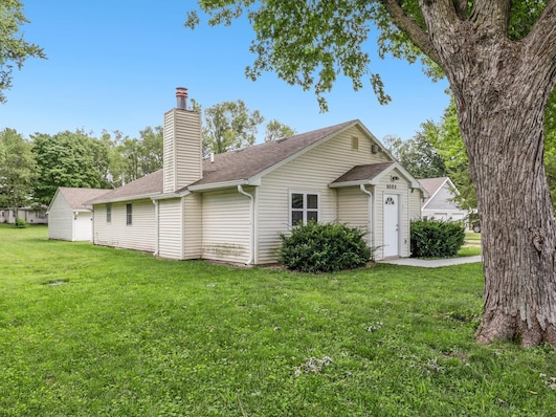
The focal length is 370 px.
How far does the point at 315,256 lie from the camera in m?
9.15

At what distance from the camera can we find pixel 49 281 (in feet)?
27.2

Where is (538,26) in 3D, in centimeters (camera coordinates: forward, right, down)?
(349, 257, -179)

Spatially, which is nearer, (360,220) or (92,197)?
(360,220)

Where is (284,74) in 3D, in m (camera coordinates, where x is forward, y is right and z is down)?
(8.33, 0.15, -3.02)

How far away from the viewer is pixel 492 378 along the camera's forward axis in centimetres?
302

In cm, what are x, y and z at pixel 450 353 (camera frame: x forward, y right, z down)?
(362, 172, 144)

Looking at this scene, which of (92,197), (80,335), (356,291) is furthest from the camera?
(92,197)

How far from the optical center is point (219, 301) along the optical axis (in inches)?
235

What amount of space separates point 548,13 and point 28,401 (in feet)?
18.6

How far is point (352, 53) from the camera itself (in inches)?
323

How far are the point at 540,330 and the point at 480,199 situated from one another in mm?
1427

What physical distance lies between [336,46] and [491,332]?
21.6 ft

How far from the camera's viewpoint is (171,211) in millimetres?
12740

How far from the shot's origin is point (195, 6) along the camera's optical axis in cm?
752

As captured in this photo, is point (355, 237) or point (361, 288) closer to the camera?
point (361, 288)

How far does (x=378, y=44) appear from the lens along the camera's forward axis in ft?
27.6

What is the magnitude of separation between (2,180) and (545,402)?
48.8 metres

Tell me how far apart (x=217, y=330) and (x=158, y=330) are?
722mm

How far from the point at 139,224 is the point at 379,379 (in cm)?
1409

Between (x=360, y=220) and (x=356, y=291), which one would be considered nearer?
(x=356, y=291)

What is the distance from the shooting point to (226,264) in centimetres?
1078

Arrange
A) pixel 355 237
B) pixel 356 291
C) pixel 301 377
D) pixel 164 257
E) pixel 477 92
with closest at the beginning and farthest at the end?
1. pixel 301 377
2. pixel 477 92
3. pixel 356 291
4. pixel 355 237
5. pixel 164 257
